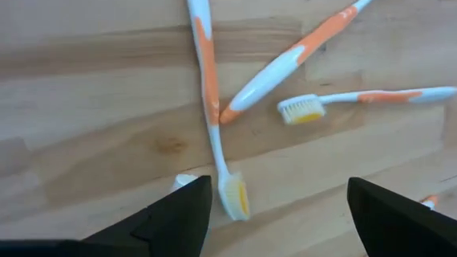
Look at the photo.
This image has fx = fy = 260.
Using the usual image convention with the origin at the top-left corner, which has a smaller row index: the orange-white toothbrush at (284, 65) or the white-and-orange toothbrush at (231, 183)? Answer: the orange-white toothbrush
After rotating the image 180 degrees, would the white-and-orange toothbrush at (231, 183) be shown higher than the orange-white toothbrush at (284, 65)? Answer: yes
